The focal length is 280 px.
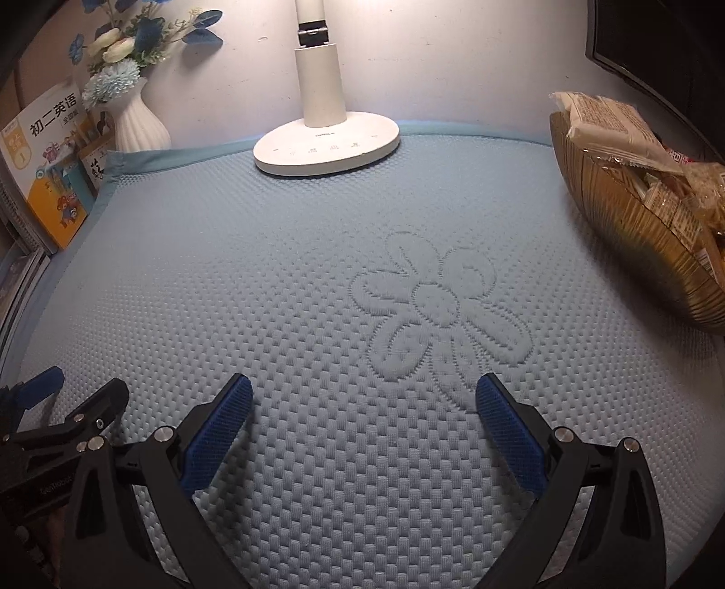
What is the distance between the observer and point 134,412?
0.111 meters

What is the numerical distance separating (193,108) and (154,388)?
419mm

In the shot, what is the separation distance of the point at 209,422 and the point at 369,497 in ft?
0.221

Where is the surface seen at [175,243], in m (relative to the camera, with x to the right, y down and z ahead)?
(-0.159, -0.047, 0.196)

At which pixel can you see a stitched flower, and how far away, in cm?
[435, 313], 14.0 cm

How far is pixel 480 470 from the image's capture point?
0.302 ft

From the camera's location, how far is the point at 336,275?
15.9 centimetres

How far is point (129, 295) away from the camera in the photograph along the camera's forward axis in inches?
6.53

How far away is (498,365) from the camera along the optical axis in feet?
0.392

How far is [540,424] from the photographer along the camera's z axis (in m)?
0.067

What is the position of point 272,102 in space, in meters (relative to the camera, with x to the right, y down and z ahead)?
(-0.130, -0.283, 0.314)

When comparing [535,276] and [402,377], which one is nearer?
[402,377]

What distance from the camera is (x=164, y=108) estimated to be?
0.935ft

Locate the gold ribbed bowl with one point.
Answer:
(635, 236)

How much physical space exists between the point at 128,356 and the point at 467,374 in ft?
0.666

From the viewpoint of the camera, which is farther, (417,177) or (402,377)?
(417,177)

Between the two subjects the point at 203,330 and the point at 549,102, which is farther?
the point at 549,102

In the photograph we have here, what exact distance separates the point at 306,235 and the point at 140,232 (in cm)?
19.8

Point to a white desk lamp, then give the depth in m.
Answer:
(326, 141), 0.246 m

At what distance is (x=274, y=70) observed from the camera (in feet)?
0.902
